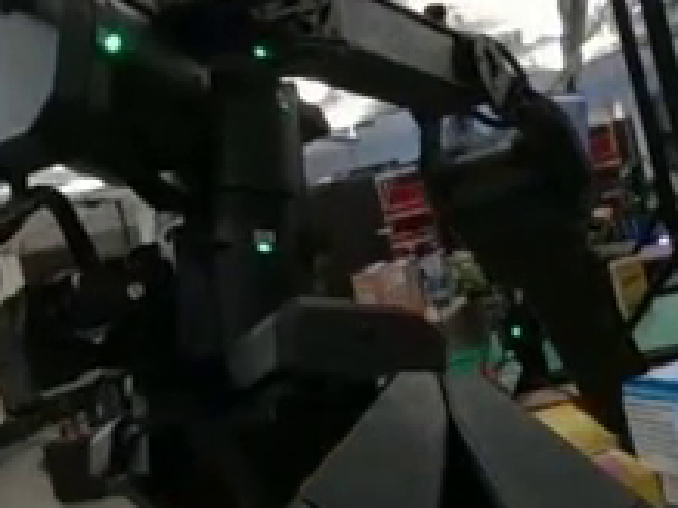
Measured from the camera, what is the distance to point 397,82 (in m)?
0.48

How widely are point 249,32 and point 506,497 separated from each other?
0.31 meters

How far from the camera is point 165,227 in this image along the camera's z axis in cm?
35.6

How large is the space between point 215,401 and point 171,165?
84 millimetres

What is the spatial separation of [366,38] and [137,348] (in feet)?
0.61

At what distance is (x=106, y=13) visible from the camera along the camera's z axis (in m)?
0.32

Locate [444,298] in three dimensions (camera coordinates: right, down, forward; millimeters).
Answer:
(234, 100, 2234)

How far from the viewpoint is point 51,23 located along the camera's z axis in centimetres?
31.2

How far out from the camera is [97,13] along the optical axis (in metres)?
0.32

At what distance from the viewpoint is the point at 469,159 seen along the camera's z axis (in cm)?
58.1

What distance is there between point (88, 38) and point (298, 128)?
0.10 metres

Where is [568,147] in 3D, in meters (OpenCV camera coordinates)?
(0.130, -0.061, 0.569)

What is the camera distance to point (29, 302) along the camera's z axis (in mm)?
314

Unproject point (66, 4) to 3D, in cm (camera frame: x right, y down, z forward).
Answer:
(-8.5, -7.7, 31.2)

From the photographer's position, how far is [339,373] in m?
0.28

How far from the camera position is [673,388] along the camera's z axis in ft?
1.23

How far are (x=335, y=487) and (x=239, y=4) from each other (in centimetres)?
30.2
